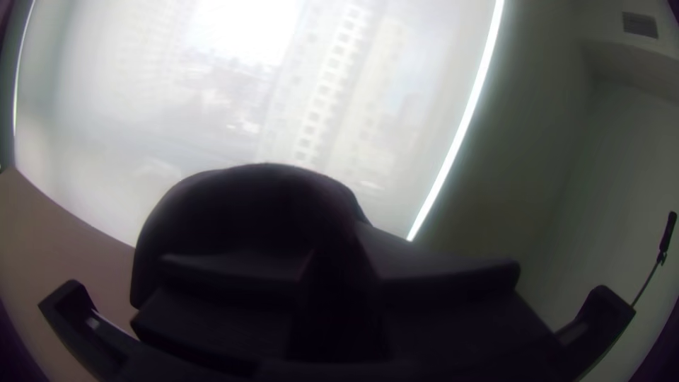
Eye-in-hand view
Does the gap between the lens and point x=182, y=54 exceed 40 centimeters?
Yes.
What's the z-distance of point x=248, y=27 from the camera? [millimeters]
Around 521 millimeters.
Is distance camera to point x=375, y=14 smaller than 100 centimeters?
Yes.
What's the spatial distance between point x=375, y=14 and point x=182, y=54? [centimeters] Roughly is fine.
Around 53 centimeters.
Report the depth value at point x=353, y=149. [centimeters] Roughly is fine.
Around 67 centimeters.
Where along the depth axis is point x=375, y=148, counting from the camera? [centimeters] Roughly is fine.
Around 68 centimeters.
